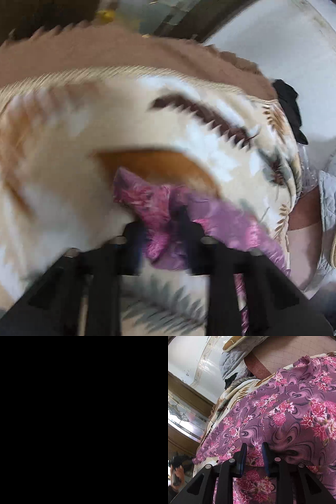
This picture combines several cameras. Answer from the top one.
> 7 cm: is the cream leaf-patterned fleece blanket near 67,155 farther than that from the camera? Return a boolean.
True
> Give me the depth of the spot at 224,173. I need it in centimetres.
18 cm
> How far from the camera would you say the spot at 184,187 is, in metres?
0.14 m
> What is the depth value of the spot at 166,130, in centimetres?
15 cm
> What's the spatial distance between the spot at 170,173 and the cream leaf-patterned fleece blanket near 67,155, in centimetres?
8 cm
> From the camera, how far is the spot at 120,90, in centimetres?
13 cm
